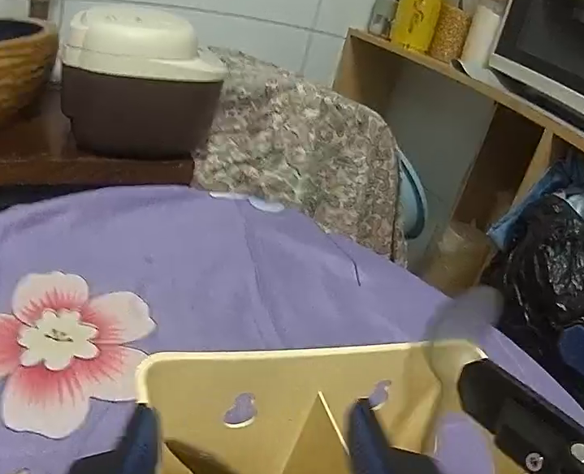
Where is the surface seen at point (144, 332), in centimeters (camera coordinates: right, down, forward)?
(-11.3, 7.2, 36.4)

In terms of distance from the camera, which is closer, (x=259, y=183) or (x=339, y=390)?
(x=339, y=390)

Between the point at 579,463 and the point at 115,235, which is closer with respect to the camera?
the point at 579,463

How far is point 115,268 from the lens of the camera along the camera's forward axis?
0.418m

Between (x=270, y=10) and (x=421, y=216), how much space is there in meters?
0.594

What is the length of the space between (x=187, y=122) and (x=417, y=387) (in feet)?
1.782

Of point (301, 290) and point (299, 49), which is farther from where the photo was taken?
point (299, 49)

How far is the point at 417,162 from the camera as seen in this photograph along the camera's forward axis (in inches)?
50.28

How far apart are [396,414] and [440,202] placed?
1052 millimetres

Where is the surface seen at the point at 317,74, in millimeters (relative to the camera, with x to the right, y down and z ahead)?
(70, -418, 1234)

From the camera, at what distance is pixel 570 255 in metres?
0.656

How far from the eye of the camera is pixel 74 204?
0.446 metres

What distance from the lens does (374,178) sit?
0.859 m

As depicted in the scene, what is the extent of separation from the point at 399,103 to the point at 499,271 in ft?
2.284

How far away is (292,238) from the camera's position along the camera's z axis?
0.525 m

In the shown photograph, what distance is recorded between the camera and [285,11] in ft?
3.636

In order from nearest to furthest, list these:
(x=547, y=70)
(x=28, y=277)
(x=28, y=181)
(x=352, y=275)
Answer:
1. (x=28, y=277)
2. (x=352, y=275)
3. (x=28, y=181)
4. (x=547, y=70)

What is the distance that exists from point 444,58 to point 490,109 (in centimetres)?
15.3

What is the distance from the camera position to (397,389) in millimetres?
201

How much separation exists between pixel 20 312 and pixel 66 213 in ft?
0.409

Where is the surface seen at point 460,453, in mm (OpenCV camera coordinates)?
(132, 161, 339)

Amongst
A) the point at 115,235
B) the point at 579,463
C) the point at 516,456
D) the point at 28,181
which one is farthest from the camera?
the point at 28,181

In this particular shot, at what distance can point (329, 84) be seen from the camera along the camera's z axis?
126.5 centimetres
